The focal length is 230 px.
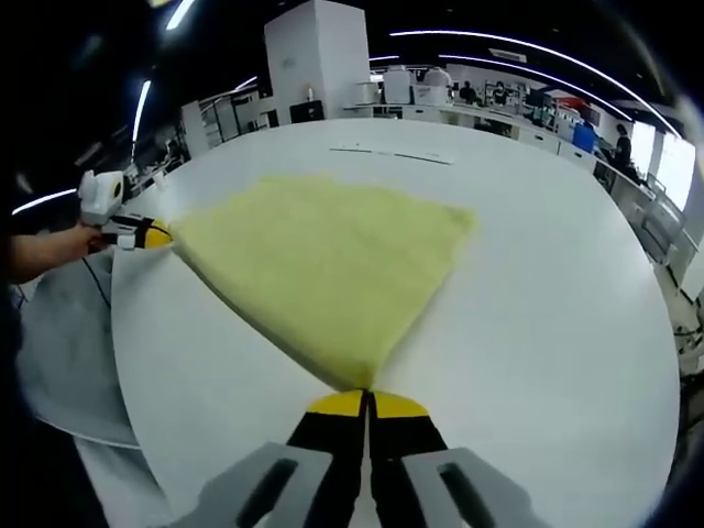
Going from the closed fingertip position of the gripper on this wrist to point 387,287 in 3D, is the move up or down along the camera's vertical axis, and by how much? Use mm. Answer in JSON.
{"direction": "up", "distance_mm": 51}

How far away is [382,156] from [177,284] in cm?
41.4

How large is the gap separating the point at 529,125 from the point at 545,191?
81.28 inches

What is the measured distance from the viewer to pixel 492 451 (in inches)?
3.37

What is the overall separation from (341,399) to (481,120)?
16.331ft

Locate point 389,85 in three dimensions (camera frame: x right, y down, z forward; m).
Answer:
(0.275, -2.000, 1.724)

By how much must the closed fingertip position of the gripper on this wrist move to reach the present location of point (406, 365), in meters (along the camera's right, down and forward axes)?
(0.015, -0.004, 0.006)

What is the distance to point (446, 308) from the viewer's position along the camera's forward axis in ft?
0.53

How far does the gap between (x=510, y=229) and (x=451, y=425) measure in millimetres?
222

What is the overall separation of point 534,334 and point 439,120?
231.8cm

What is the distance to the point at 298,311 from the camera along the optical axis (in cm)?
15.5

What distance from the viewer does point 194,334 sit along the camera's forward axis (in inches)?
6.05

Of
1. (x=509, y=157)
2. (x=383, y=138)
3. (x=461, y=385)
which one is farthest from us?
(x=383, y=138)

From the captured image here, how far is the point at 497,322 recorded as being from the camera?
0.479ft

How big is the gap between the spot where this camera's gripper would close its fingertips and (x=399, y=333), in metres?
0.03

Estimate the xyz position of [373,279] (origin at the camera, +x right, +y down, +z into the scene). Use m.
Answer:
(0.008, -0.001, 0.172)

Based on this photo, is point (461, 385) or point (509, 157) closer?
point (461, 385)

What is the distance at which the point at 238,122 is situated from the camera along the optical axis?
13.855ft

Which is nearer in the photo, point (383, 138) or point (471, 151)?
point (471, 151)

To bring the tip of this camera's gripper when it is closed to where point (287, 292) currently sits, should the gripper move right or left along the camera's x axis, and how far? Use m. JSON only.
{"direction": "left", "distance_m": 0.068}

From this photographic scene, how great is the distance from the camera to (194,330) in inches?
6.18

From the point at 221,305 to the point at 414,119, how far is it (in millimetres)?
2390

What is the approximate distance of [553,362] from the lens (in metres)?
0.12

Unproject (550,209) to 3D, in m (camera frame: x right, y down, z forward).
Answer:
(0.284, -0.109, 0.254)

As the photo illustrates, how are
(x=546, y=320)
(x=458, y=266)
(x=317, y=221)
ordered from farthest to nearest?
1. (x=317, y=221)
2. (x=458, y=266)
3. (x=546, y=320)

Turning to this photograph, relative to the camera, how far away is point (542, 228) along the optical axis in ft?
0.73

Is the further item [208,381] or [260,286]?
[260,286]
